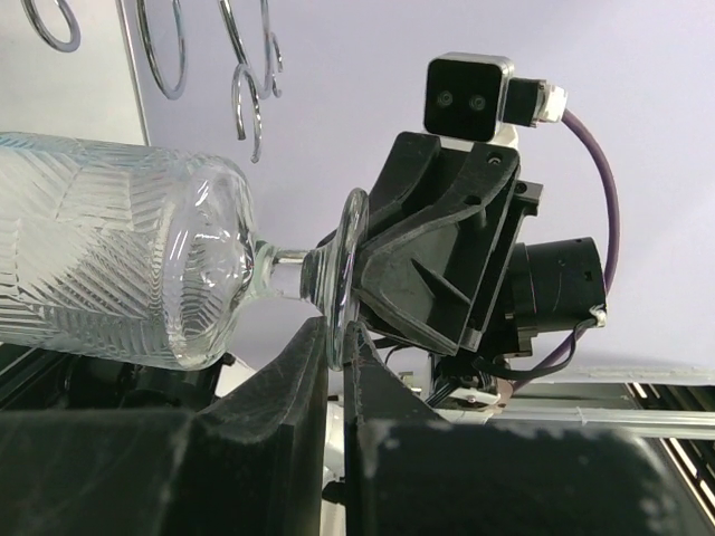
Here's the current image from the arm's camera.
the spot at pixel <528, 227> camera range	73.4 centimetres
lens-to-spot at pixel <215, 377> distance	44.1 centimetres
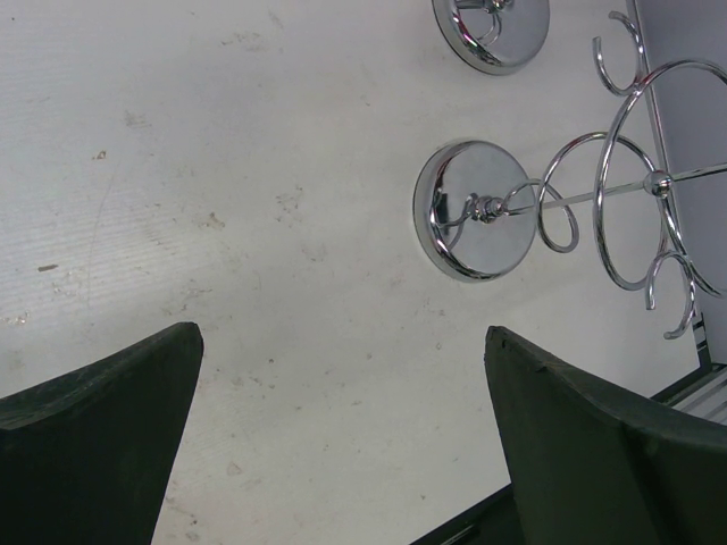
the spot at pixel <44, 433> camera range	7.5 centimetres
lens-to-spot at pixel <61, 169> distance	36.0 centimetres
